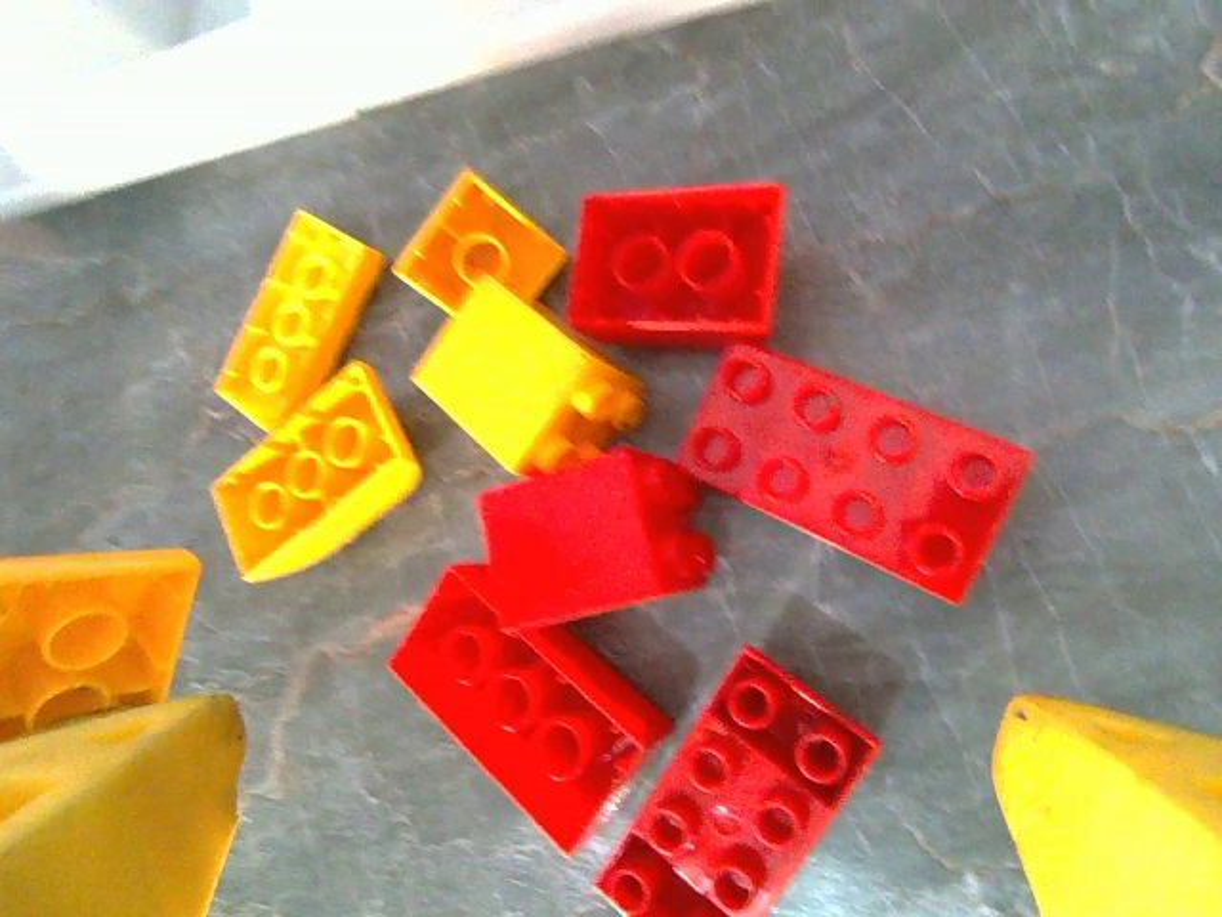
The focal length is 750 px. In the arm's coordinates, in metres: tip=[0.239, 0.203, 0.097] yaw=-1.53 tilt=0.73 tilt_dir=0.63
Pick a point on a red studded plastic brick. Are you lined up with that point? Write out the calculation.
Red studded plastic brick: at (892, 482)
Where the gripper would land, going straight down: (764, 664)
Offset right in the picture ≈ 0.027 m
Offset up in the picture ≈ 0.036 m
Picture right, in the arm's axes = (cos(yaw), sin(yaw)) = (cos(-1.53), sin(-1.53)) = (0.041, -0.999)
Picture up, in the arm's axes = (-sin(yaw), cos(yaw)) = (0.999, 0.041)
Move = offset right × picture right + offset up × picture up = 0.027 × (0.041, -0.999) + 0.036 × (0.999, 0.041) = (0.037, -0.025) m
Target = tip + move = (0.239, 0.203) + (0.037, -0.025) = (0.276, 0.178) m
Length of the move = √(0.037² + (-0.025)²) = 0.045 m
Lined up (within 0.02 m)? 0.045 ≥ 0.02, so no
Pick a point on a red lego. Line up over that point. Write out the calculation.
Red lego: at (537, 705)
Where the gripper would land, going straight down: (764, 664)
Offset right in the picture ≈ -0.052 m
Offset up in the picture ≈ -0.012 m
Picture right, in the arm's axes = (cos(yaw), sin(yaw)) = (cos(-1.53), sin(-1.53)) = (0.041, -0.999)
Picture up, in the arm's axes = (-sin(yaw), cos(yaw)) = (0.999, 0.041)
Move = offset right × picture right + offset up × picture up = -0.052 × (0.041, -0.999) + (-0.012) × (0.999, 0.041) = (-0.014, 0.051) m
Target = tip + move = (0.239, 0.203) + (-0.014, 0.051) = (0.225, 0.254) m
Length of the move = √((-0.014)² + 0.051²) = 0.053 m
Lined up before the move (within 0.02 m)? 0.053 ≥ 0.02, so no
